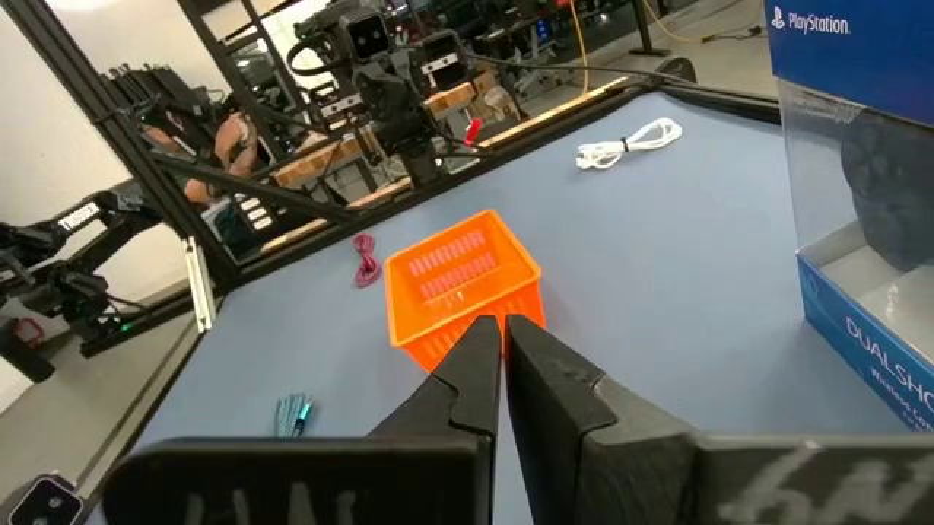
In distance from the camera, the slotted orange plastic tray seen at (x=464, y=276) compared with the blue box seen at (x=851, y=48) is farther.
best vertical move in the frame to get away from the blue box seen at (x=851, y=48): down
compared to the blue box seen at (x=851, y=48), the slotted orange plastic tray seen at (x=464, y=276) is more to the left in this shot.
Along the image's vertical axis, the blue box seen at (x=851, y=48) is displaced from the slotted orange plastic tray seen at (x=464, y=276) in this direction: up.
